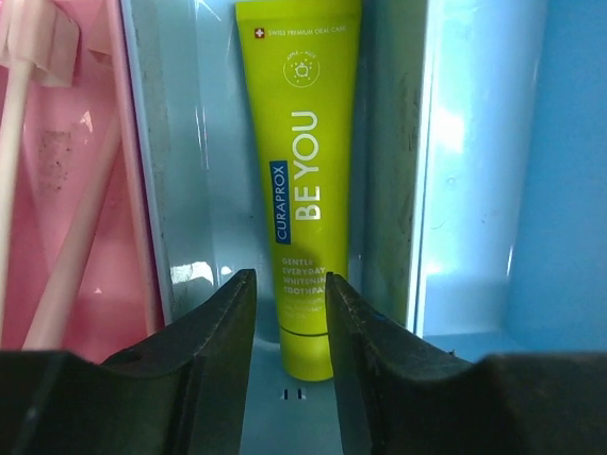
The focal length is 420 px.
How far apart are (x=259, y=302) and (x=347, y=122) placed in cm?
9.3

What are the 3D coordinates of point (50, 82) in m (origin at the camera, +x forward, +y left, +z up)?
(0.147, 0.091, 0.052)

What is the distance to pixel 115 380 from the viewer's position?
0.133 ft

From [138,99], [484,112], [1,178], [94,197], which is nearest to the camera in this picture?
[138,99]

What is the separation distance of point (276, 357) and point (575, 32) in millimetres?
180

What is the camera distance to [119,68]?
10.0cm

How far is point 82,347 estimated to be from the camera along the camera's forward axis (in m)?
0.196

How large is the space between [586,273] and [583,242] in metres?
0.012

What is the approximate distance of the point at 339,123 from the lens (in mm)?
154

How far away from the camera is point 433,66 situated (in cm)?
10.4

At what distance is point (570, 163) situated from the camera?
6.35 inches

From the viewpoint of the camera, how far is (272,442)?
154mm

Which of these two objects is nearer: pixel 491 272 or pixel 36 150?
pixel 36 150

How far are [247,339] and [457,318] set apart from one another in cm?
12.7

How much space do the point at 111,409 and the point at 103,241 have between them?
15.7 centimetres

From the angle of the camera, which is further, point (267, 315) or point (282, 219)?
point (267, 315)

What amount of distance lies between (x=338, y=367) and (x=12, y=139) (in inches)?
4.92

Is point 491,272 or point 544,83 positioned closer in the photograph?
point 544,83

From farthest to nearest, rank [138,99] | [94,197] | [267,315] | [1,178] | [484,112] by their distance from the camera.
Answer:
[267,315], [484,112], [94,197], [1,178], [138,99]

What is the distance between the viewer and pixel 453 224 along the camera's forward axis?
0.193m

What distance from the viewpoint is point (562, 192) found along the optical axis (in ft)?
0.545

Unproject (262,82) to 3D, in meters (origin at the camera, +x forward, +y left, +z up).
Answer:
(0.151, 0.015, 0.052)

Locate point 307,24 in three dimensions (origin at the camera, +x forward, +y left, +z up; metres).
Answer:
(0.144, -0.001, 0.070)
